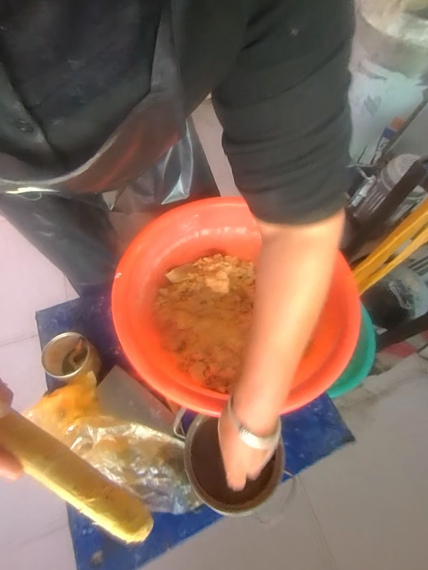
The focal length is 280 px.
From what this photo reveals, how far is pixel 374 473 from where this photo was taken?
942 millimetres

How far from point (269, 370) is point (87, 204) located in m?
0.448

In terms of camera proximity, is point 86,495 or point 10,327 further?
point 10,327

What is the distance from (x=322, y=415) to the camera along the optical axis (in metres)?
0.559

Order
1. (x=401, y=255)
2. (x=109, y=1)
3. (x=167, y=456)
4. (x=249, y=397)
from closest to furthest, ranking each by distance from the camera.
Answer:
1. (x=109, y=1)
2. (x=249, y=397)
3. (x=167, y=456)
4. (x=401, y=255)

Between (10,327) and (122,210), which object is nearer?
(122,210)

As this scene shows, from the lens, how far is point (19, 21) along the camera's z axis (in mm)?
142

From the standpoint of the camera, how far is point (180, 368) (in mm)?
527

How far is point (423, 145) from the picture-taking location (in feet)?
3.571

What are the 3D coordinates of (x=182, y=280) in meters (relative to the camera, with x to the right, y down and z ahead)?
(-0.071, -0.010, 0.636)

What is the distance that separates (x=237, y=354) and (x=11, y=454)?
1.206ft

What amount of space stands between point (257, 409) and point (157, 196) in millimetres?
482

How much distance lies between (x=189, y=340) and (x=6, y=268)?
3.438ft

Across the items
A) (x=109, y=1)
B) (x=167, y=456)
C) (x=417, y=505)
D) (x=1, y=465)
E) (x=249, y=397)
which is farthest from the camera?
(x=417, y=505)

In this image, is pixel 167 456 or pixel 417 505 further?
pixel 417 505

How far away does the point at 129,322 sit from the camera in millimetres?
470

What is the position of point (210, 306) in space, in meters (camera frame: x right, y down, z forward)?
(-0.008, 0.048, 0.620)

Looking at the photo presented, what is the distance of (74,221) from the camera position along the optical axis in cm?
51.5

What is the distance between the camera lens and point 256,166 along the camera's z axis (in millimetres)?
224

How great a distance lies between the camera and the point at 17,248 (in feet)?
4.078

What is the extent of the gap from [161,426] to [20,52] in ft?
1.769

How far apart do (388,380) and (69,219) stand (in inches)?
46.47

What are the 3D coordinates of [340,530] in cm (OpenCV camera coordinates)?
(39.4, 76.6, 87.5)
